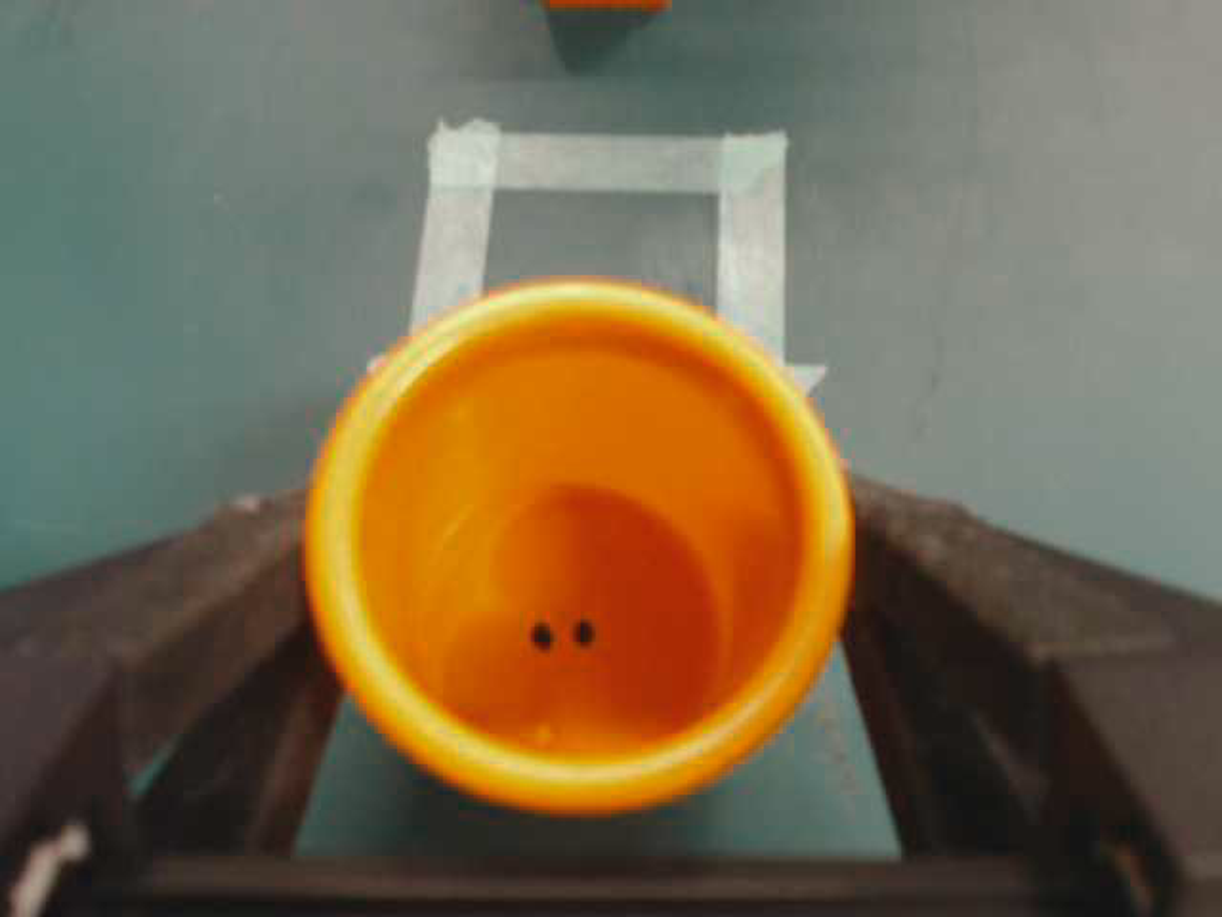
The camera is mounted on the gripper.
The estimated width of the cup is 0.05 metres.
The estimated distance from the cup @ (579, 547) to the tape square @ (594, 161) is 0.08 metres.
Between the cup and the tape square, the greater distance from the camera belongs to the tape square.
